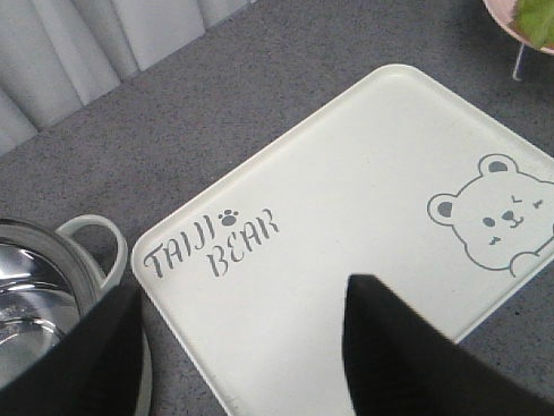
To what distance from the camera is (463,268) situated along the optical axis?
1.697 ft

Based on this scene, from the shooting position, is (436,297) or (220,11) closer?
(436,297)

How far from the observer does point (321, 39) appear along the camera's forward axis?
703 mm

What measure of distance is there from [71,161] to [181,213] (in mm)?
171

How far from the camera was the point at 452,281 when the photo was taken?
51.2 cm

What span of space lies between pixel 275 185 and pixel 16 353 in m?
0.29

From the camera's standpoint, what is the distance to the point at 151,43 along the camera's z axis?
697 mm

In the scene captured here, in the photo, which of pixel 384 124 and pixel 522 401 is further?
pixel 384 124

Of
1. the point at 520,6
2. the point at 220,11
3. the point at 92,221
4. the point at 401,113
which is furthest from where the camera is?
the point at 220,11

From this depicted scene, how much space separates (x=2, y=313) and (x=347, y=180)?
1.154ft

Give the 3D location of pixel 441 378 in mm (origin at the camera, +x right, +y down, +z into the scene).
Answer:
(23, 24, 82)

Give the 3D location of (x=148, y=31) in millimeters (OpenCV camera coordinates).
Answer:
(-159, -220, 680)

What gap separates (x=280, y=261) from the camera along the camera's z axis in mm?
542

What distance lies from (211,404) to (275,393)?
0.06 m

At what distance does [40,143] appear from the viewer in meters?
0.67

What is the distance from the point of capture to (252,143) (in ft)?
2.06

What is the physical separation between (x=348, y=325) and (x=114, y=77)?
650 millimetres

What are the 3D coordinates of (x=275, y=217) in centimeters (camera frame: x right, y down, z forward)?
(-0.1, 0.9, 56.8)

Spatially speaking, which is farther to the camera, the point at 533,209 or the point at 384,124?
the point at 384,124

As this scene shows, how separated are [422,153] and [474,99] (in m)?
0.09

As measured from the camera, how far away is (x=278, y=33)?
0.72m

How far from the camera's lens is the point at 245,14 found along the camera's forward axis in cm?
75.0

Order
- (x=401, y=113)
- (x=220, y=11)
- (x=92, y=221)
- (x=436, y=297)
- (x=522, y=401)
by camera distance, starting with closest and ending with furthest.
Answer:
(x=522, y=401), (x=92, y=221), (x=436, y=297), (x=401, y=113), (x=220, y=11)
